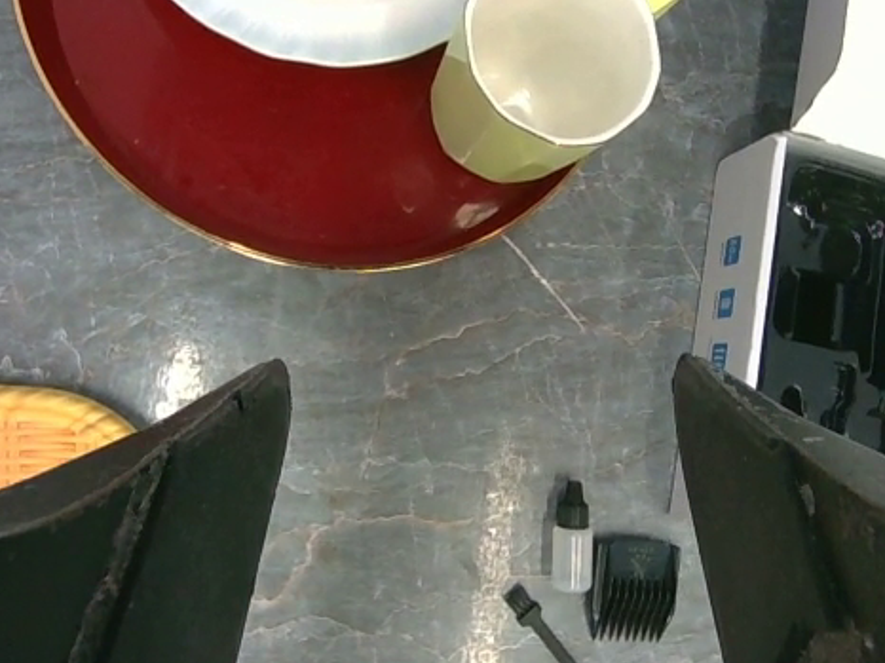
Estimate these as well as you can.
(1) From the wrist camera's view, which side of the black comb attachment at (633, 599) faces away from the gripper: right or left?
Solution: right
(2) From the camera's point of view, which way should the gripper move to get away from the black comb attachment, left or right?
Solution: left
